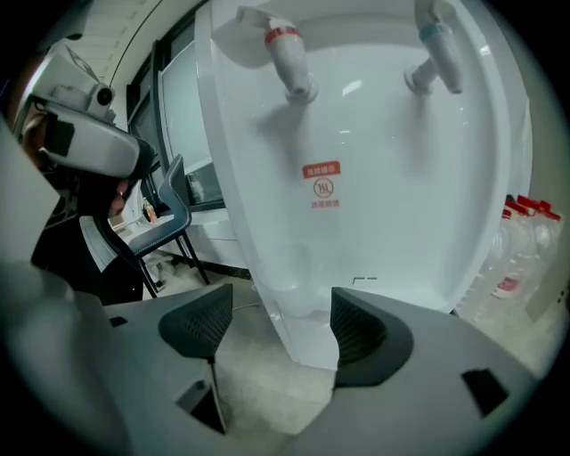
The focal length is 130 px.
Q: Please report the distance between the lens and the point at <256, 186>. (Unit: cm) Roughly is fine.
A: 14 cm from the camera.
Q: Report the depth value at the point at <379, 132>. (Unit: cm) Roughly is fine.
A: The depth is 8 cm.
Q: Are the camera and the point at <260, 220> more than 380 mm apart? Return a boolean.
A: False
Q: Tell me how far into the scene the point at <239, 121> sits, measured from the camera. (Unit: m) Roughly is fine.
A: The depth is 0.11 m.
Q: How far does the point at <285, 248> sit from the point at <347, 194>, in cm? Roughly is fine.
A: ~9 cm
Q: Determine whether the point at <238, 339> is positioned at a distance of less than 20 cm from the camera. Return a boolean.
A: False
